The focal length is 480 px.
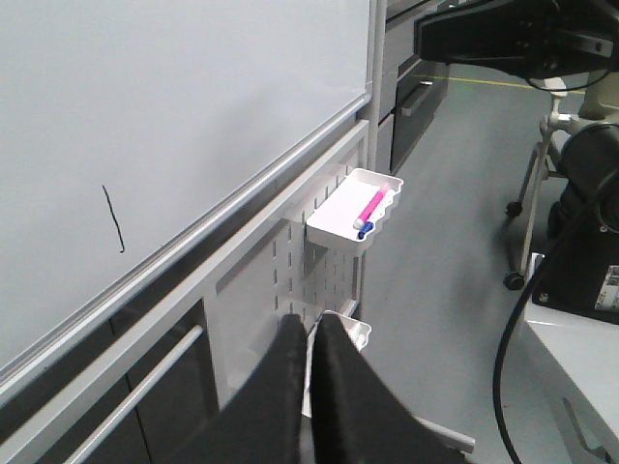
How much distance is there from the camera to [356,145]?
78.0 cm

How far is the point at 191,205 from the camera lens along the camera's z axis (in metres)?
0.393

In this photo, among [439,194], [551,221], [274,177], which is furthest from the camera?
[439,194]

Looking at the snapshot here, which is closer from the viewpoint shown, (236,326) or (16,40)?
(16,40)

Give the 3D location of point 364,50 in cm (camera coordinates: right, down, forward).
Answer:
(7.9, -23.7, 70.0)

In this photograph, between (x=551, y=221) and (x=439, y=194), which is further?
(x=439, y=194)

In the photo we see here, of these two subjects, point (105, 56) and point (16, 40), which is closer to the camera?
point (16, 40)

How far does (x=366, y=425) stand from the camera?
7.0 centimetres

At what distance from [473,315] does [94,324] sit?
4.664 feet

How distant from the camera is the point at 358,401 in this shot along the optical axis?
3.01 inches

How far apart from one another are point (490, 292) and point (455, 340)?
290 mm

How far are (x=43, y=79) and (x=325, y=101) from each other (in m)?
0.396

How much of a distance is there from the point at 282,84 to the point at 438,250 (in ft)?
4.866

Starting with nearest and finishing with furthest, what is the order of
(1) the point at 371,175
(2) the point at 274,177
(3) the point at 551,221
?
1. (3) the point at 551,221
2. (2) the point at 274,177
3. (1) the point at 371,175

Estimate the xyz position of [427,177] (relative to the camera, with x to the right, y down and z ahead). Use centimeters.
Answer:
(59.0, -17.7, 239.1)

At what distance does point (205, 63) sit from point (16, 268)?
197 mm

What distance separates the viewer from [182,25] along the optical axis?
336 millimetres

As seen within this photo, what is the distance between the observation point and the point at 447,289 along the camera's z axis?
5.430ft

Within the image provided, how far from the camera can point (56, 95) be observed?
0.258 meters

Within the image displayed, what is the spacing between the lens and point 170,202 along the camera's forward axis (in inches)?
14.39

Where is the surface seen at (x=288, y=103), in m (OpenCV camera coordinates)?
(-0.023, -0.117, 0.513)

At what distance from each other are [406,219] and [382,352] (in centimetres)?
77.0

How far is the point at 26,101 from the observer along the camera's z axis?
0.798 feet
